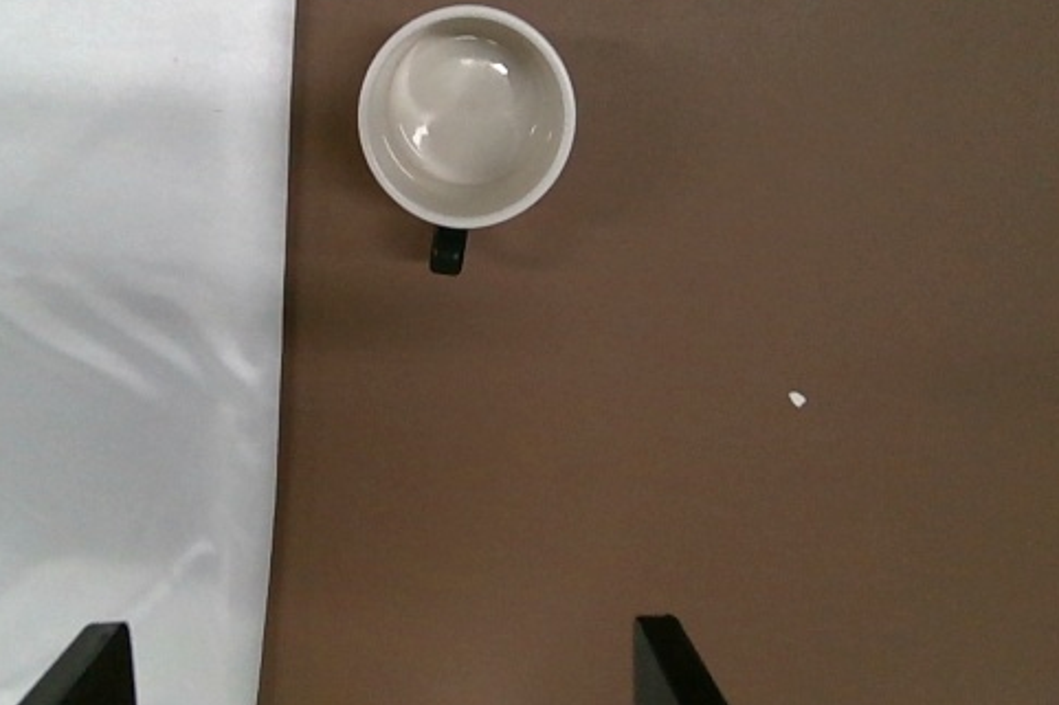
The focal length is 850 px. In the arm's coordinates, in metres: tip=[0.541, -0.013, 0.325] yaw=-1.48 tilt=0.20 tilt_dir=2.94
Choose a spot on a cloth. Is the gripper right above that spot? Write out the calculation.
Cloth: at (14, 5)
Spot straight below the gripper: (446, 274)
Error right in the picture ≈ -0.228 m
Error up in the picture ≈ 0.134 m
Picture right, in the arm's axes = (cos(yaw), sin(yaw)) = (cos(-1.48), sin(-1.48)) = (0.091, -0.996)
Picture up, in the arm's axes = (-sin(yaw), cos(yaw)) = (0.996, 0.091)
Move = error right × picture right + error up × picture up = -0.228 × (0.091, -0.996) + 0.134 × (0.996, 0.091) = (0.113, 0.239) m
Goal = tip + move = (0.541, -0.013) + (0.113, 0.239) = (0.654, 0.226) m
Length of the move = √(0.113² + 0.239²) = 0.264 m
Lined up (within 0.02 m)? 0.264 ≥ 0.02, so no
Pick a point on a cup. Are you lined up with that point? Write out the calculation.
Cup: at (469, 93)
Spot straight below the gripper: (446, 274)
Error right in the picture ≈ 0.011 m
Error up in the picture ≈ 0.085 m
Picture right, in the arm's axes = (cos(yaw), sin(yaw)) = (cos(-1.48), sin(-1.48)) = (0.091, -0.996)
Picture up, in the arm's axes = (-sin(yaw), cos(yaw)) = (0.996, 0.091)
Move = error right × picture right + error up × picture up = 0.011 × (0.091, -0.996) + 0.085 × (0.996, 0.091) = (0.086, -0.003) m
Goal = tip + move = (0.541, -0.013) + (0.086, -0.003) = (0.627, -0.016) m
Length of the move = √(0.086² + (-0.003)²) = 0.086 m
Lined up (within 0.02 m)? 0.086 ≥ 0.02, so no
